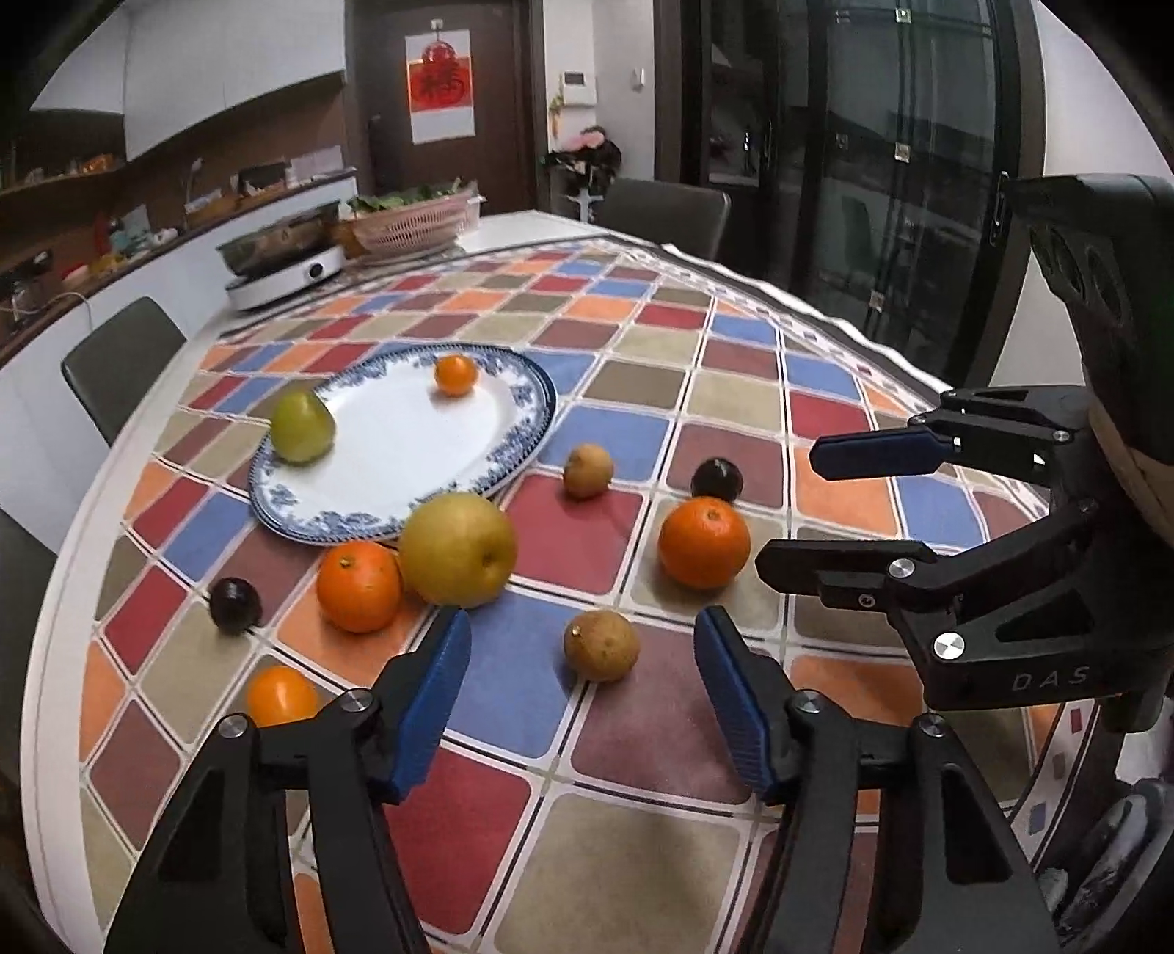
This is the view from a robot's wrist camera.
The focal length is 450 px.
Input: Should I tell a person facing the camera to turn to their right from the yellow pear at (457,549) to find the large orange at (703,541)?
Output: no
Input: Drawing a vertical divider line midway between the green pear at (303,437) and the large orange at (703,541), which side of it is the large orange at (703,541) on, right or left?
Output: right
Input: Pulled directly away from the camera, would the green pear at (303,437) lead the way ahead of the yellow pear at (457,549)?
Output: yes
Input: A scanner reads this picture one horizontal line at a time, beginning with the top line. Which of the small orange at (456,375) or the small brown fruit at (600,644) does it reach first?
Output: the small orange
Input: When handing tools across in bottom-to-top image order, which of the small brown fruit at (600,644) or the small orange at (456,375) passes over last?
Output: the small orange
